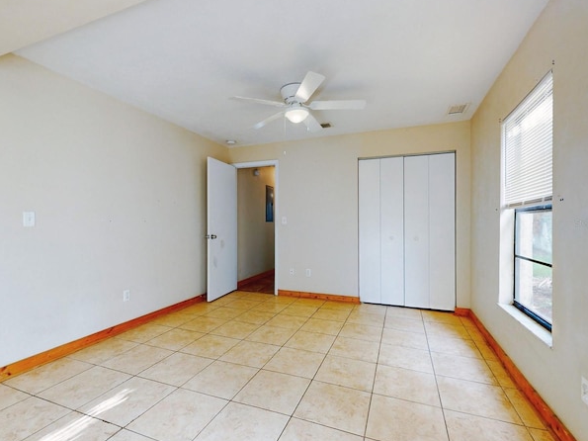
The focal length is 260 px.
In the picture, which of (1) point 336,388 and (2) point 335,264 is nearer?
(1) point 336,388

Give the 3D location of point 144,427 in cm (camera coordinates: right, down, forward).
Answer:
(-85, 118, 150)

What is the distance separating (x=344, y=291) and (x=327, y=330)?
1.08 meters

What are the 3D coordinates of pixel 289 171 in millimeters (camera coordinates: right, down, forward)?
(-74, -765, 4140)

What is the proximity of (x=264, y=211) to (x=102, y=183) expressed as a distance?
339 centimetres

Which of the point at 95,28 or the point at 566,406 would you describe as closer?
the point at 566,406

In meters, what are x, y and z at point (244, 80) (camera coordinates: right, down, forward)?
(-0.43, -1.24, 2.35)

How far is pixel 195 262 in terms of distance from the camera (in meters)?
3.83

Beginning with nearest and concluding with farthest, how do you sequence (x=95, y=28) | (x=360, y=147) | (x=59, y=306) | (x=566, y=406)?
(x=566, y=406) → (x=95, y=28) → (x=59, y=306) → (x=360, y=147)

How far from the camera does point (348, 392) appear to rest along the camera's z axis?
5.92 ft

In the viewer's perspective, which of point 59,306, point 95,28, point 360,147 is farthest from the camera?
point 360,147

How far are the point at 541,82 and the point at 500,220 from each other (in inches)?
43.5

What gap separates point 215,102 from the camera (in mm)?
2798

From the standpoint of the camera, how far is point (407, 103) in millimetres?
2806

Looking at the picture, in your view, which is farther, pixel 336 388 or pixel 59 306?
pixel 59 306

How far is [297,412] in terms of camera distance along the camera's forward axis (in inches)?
63.4

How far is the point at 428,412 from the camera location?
63.0 inches

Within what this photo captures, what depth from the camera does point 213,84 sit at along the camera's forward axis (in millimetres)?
2433

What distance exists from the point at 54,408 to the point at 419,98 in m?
3.83

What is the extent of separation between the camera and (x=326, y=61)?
2.05 metres

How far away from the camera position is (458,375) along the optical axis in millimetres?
1992

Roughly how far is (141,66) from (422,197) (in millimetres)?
3336

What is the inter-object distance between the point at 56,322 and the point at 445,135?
4.54m
